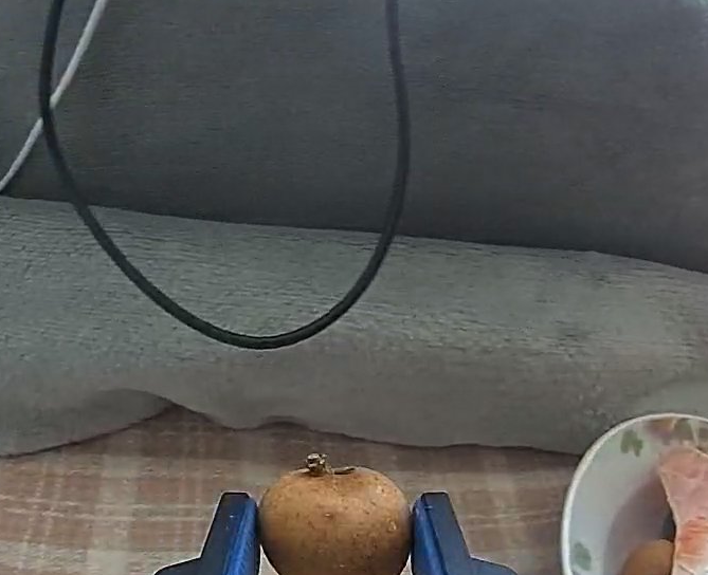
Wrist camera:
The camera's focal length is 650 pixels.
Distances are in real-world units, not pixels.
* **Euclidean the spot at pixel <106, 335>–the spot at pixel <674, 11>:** 0.23 m.
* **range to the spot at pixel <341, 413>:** 0.23 m.
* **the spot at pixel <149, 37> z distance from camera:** 0.19 m.
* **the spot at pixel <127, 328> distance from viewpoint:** 0.19 m.
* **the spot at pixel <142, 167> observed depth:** 0.21 m.
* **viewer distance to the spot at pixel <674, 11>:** 0.21 m.
